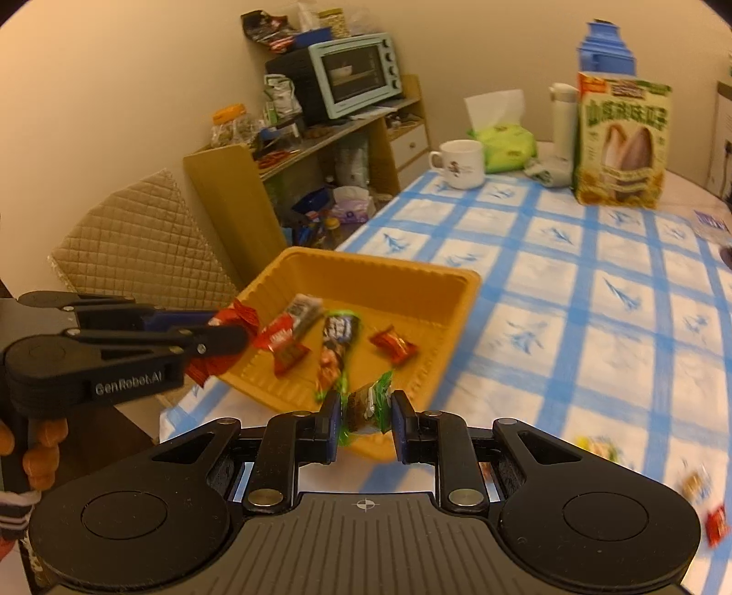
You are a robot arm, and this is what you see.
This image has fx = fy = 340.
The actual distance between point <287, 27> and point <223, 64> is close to 31.6 centimeters.
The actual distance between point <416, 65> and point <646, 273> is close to 125.7 centimeters.
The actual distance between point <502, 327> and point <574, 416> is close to 13.3 centimeters.
